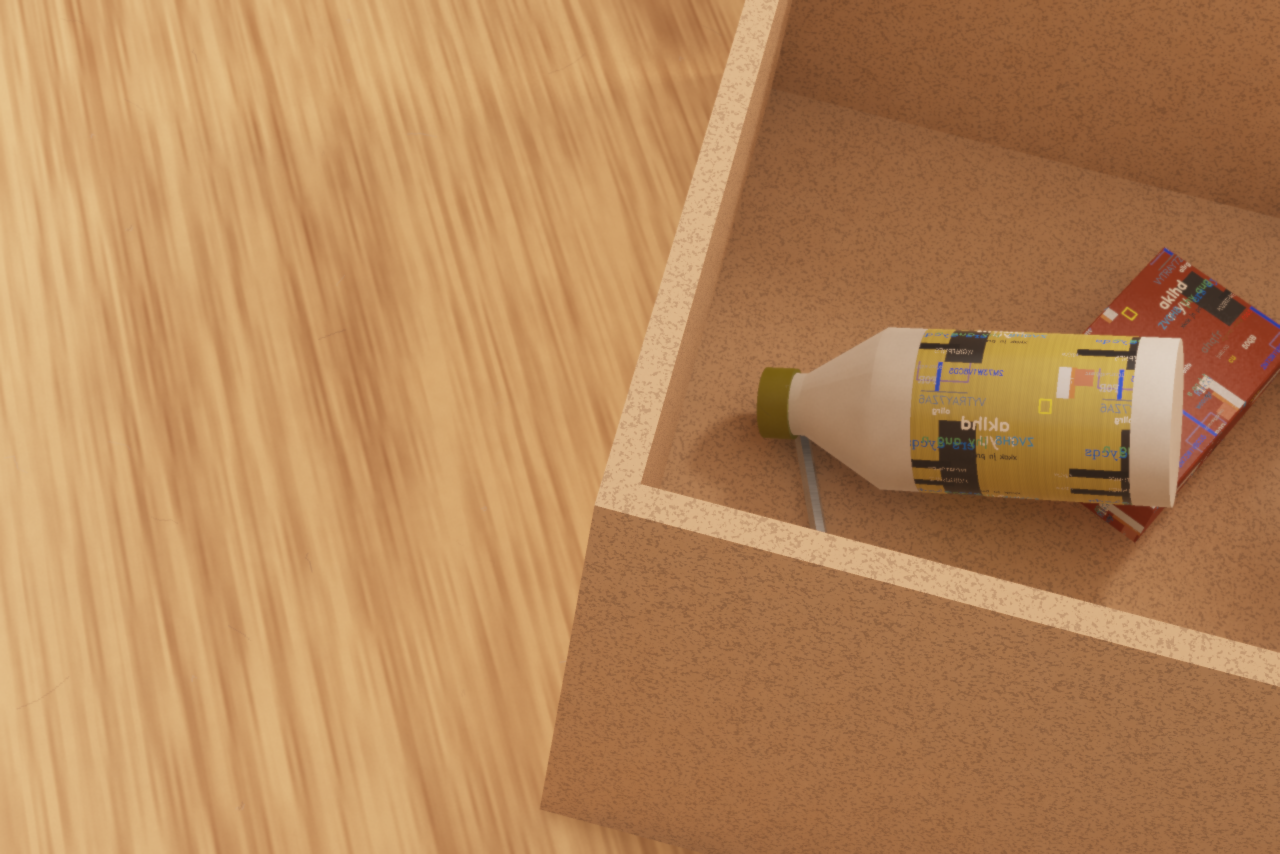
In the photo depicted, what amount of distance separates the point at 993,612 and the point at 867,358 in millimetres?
253

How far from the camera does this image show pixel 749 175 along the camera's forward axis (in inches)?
38.41

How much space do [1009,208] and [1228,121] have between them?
10.6 cm

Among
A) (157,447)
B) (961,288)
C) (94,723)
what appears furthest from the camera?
(961,288)

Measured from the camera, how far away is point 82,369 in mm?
878

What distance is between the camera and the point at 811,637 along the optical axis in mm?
642

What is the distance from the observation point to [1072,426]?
2.661 ft

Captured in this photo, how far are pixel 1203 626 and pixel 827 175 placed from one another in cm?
27.3

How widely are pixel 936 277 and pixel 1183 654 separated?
37.5cm

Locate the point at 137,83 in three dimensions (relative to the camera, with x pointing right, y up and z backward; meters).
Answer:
(-0.232, 0.159, -0.969)

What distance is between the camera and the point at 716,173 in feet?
2.25

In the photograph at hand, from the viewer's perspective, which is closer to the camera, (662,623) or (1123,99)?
(662,623)

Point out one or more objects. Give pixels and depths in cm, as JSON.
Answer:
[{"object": "bottle", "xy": [993, 413], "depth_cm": 82.0}]

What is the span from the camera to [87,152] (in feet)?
3.09

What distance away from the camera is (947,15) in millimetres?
945

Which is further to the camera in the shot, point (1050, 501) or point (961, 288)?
point (961, 288)

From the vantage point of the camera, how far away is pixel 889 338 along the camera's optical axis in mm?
849

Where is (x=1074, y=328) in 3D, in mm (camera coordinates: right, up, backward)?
(196, 45, -947)
